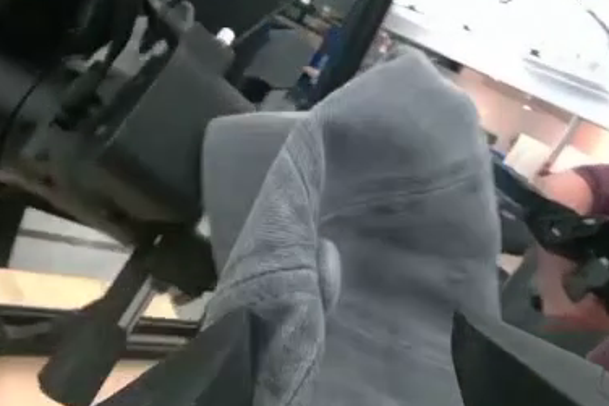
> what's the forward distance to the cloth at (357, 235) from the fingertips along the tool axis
about 0.027 meters
